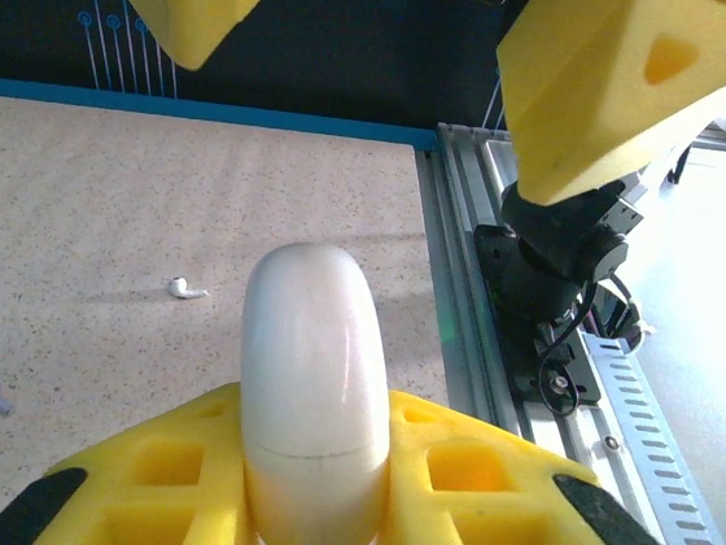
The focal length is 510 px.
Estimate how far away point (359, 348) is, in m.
0.064
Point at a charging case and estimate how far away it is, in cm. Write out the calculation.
Position in the image: (314, 363)
Edge pixels: (241, 393), (388, 393)
Span in pixels = 388 − 241 = 147 px
Real span ≈ 1.9 cm
Distance = focal length × real span / span in pixels = 510 × 1.9 / 147 = 6.6 cm
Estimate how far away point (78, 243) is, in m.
0.470
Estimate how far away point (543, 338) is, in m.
0.428
